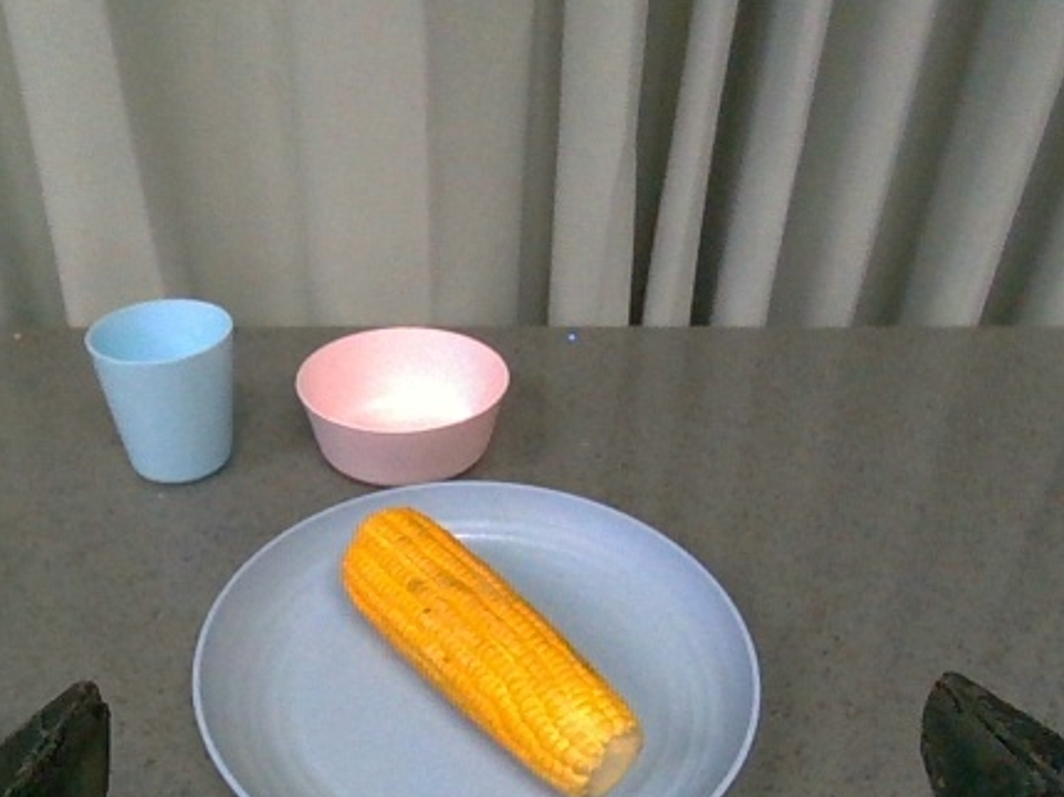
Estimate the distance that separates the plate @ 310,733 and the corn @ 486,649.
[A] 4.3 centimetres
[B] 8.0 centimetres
[B]
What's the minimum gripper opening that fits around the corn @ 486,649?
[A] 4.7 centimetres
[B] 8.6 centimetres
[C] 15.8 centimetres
[A]
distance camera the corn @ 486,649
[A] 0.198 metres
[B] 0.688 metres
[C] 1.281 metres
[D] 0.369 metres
[D]
